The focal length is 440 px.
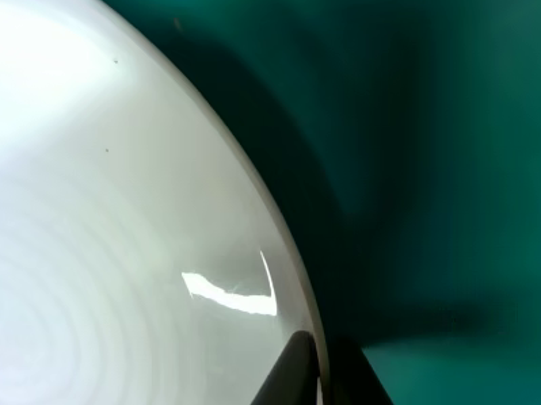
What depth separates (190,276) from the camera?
100 mm

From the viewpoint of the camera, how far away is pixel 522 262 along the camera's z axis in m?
0.09

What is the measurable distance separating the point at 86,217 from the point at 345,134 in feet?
0.20

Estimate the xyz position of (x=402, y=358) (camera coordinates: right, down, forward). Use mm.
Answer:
(30, 36, 98)

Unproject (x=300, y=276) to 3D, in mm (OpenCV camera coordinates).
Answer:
(7, 16, 94)

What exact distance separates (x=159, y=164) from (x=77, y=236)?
2.8 cm

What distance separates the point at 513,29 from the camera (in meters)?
0.07

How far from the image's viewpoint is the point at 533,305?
87 millimetres

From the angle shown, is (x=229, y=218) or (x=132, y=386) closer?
(x=229, y=218)

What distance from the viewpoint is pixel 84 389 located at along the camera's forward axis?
118 millimetres

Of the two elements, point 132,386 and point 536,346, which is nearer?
point 536,346

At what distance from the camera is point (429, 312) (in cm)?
9.3

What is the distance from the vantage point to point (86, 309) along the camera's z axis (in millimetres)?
111

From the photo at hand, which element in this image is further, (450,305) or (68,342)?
(68,342)

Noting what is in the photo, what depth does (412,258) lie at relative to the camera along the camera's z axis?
0.09 metres

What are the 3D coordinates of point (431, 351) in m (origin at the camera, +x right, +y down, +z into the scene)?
(0.036, 0.034, 0.096)

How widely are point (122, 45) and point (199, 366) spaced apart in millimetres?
73

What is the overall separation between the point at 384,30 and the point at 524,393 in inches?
3.32

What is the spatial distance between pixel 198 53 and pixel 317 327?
62 mm

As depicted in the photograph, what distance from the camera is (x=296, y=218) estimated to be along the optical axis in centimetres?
9.4
